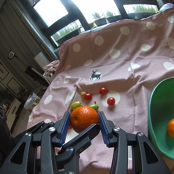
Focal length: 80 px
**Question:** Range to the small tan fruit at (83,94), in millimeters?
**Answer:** roughly 347 millimeters

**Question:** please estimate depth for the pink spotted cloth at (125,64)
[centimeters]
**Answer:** roughly 38 centimeters

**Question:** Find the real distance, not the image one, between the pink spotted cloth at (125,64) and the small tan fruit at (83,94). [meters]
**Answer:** roughly 0.26 meters

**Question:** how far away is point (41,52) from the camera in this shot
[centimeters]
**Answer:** roughly 103 centimeters

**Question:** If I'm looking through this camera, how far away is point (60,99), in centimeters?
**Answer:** roughly 42 centimeters

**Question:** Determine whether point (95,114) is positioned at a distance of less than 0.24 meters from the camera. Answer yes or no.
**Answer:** yes

